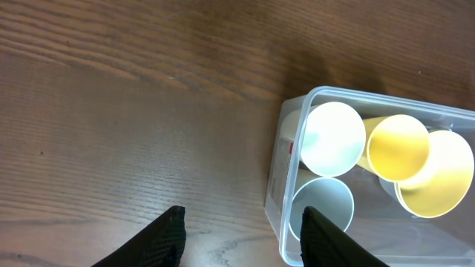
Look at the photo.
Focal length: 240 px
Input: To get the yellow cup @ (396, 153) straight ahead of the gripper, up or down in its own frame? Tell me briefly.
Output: Go down.
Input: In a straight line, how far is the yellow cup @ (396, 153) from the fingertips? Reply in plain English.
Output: Straight-line range from the fingertips to the yellow cup @ (396, 153): 27.0 cm.
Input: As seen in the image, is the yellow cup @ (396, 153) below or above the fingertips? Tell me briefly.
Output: In the image, the yellow cup @ (396, 153) is above the fingertips.
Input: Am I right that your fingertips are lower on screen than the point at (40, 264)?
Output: No.
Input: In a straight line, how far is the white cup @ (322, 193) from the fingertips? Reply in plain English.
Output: Straight-line range from the fingertips to the white cup @ (322, 193): 23.2 cm.
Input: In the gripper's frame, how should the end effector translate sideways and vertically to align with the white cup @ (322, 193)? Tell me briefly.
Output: Move 10.3 cm right and 12.5 cm down.
